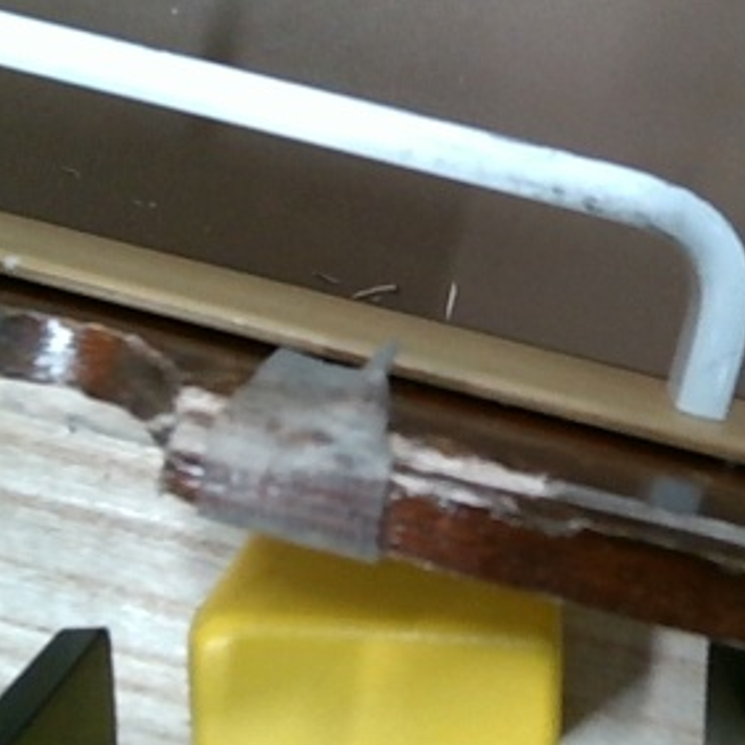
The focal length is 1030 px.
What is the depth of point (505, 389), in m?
0.132
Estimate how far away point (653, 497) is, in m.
0.113
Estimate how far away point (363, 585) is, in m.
0.139
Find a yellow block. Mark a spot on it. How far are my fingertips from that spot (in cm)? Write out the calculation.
Where the fingertips would meet: at (420, 661), depth ~ 16.4 cm
Yellow block: at (379, 706), depth ~ 13.5 cm
Forward = object depth - fingertip depth = 13.5 - 16.4 = -2.9 cm
Right of the fingertips ~ -0.4 cm
Down from the fingertips ~ -0.4 cm
Straight-line distance = sqrt(forward**2 + right**2 + down**2) = sqrt((-2.9)**2 + (-0.4)**2 + (-0.4)**2) = 3.0 cm
